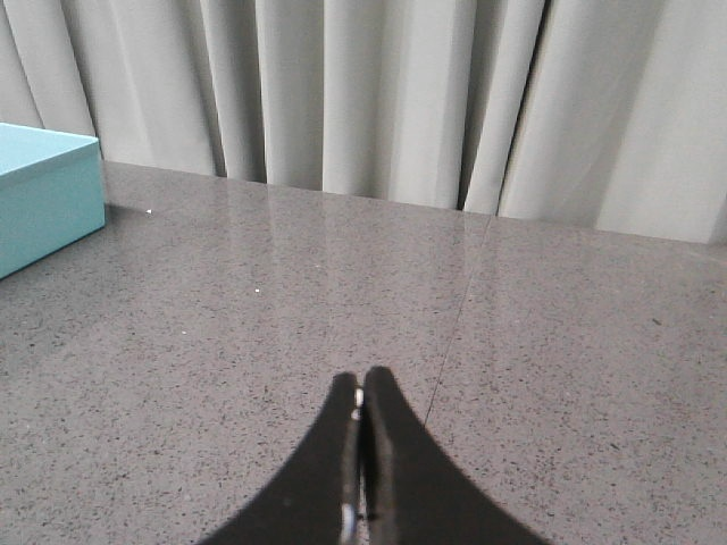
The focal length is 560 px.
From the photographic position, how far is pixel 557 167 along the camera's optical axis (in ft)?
2.190

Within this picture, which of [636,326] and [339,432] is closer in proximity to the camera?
[339,432]

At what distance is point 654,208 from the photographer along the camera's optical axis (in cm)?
66.7

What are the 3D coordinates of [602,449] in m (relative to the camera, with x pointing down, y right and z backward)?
(0.125, 0.160, -0.372)

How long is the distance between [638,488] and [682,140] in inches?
16.87

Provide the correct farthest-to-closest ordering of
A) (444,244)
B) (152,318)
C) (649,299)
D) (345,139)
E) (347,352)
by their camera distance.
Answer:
(345,139) > (444,244) > (649,299) > (152,318) > (347,352)

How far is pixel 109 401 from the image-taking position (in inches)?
15.90

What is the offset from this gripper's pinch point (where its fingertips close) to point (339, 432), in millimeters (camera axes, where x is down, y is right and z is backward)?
(-5, -6, 29)

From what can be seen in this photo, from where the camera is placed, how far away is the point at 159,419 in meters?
0.389

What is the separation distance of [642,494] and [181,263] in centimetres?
45.2

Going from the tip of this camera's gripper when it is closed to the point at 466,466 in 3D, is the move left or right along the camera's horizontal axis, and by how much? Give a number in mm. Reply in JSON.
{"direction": "right", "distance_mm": 65}

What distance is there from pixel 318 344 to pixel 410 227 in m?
0.250

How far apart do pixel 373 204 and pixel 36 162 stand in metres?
0.379

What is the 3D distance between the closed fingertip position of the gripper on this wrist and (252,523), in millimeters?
54

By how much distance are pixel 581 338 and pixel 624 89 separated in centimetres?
31.6

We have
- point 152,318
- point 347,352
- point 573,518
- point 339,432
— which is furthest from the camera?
point 152,318

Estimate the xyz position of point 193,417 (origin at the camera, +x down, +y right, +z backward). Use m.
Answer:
(0.110, -0.116, -0.392)

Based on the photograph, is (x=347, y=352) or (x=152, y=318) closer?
(x=347, y=352)

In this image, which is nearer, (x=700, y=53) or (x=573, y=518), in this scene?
(x=573, y=518)

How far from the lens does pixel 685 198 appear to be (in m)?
0.641

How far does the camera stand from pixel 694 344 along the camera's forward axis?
18.76 inches

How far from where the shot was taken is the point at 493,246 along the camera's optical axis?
0.628 metres

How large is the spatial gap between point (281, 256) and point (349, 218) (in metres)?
0.123

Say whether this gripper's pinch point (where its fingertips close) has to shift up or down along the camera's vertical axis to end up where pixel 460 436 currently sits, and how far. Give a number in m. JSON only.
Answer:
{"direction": "down", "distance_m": 0.088}

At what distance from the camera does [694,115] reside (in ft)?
1.980

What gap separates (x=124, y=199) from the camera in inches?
28.80

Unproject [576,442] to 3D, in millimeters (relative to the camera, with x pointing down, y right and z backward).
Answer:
(122, 145, -377)
